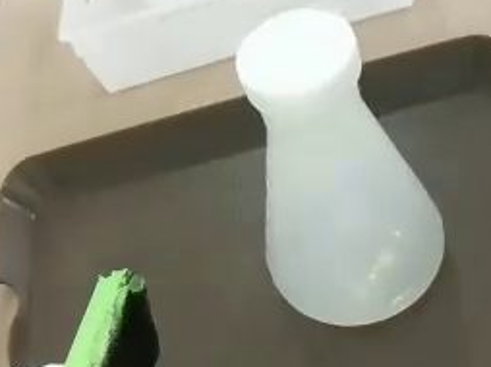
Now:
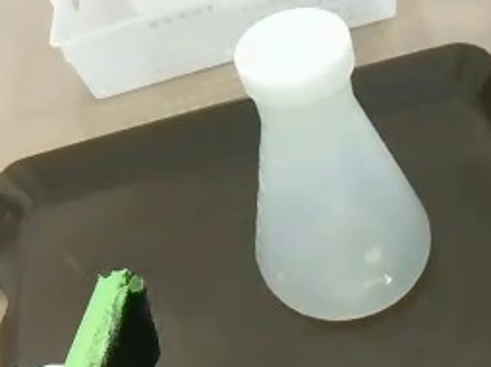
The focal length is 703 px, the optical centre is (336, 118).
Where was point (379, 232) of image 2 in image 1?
[390, 237]
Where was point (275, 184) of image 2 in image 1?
[281, 190]
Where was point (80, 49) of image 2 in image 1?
[89, 42]
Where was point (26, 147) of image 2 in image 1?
[37, 143]
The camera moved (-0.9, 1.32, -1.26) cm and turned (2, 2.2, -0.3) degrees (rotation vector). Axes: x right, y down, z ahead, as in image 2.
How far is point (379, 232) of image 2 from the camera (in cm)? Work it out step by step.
In image 1: (390, 237)
Lens distortion: small
Corrected for the turn = (390, 237) rotated by (-2, -2.2, 0.3) degrees = (362, 262)
Parallax in y = 262 - 232 = 30 px
Pixels from centre = 262 - 118 = 144 px
Depth = (focal length * move down - pixels from centre * move ahead) / parallax = (703 * 1.32 - 144 * (-1.26)) / 30 = (927.96 - (-181.44)) / 30 = 1109.4 / 30 = 37.0 cm
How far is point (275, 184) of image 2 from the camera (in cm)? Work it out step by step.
In image 1: (281, 190)
Lens distortion: small
Corrected for the turn = (281, 190) rotated by (-2, -2.2, 0.3) degrees = (253, 215)
Parallax in y = 215 - 184 = 31 px
Pixels from centre = 215 - 118 = 97 px
Depth = (focal length * move down - pixels from centre * move ahead) / parallax = (703 * 1.32 - 97 * (-1.26)) / 31 = (927.96 - (-122.22)) / 31 = 1050.18 / 31 = 33.9 cm
